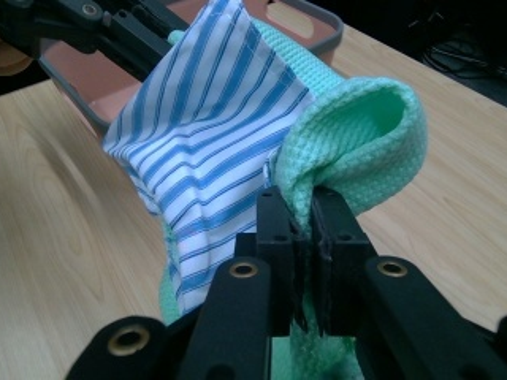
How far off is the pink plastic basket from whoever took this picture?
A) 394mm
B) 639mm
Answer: A)
